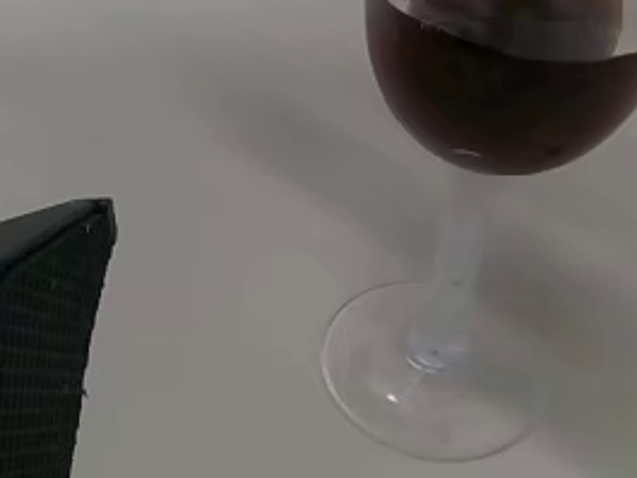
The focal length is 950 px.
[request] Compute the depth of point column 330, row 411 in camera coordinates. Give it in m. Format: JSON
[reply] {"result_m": 0.288}
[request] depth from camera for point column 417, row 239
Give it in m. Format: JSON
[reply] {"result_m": 0.346}
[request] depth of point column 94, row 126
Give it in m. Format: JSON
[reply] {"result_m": 0.378}
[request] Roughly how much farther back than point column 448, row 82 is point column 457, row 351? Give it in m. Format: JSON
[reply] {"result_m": 0.100}
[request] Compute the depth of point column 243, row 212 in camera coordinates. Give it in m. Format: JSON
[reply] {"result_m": 0.348}
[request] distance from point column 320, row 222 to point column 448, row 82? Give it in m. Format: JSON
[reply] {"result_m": 0.150}
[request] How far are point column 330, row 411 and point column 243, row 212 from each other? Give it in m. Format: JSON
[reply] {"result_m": 0.091}
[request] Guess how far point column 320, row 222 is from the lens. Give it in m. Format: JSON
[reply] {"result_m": 0.348}
